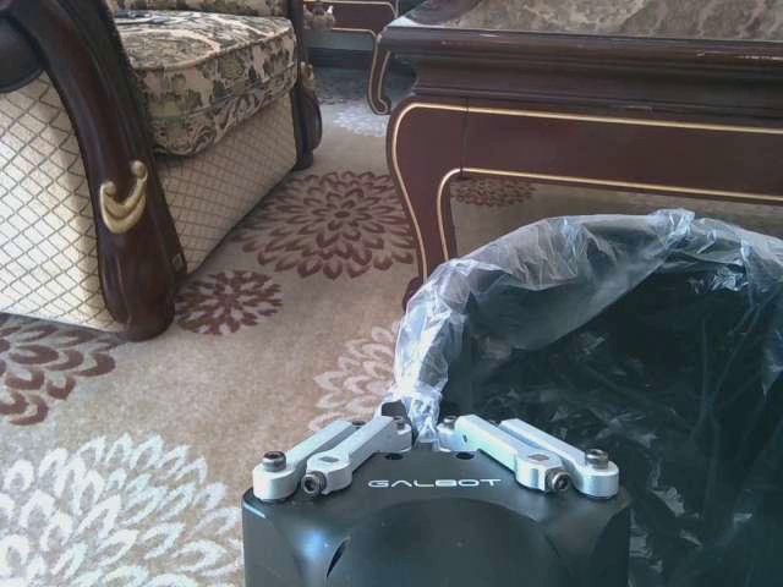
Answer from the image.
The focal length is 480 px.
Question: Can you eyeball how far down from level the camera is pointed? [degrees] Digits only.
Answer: 37

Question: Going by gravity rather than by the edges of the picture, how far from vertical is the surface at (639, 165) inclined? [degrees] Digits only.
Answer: 2

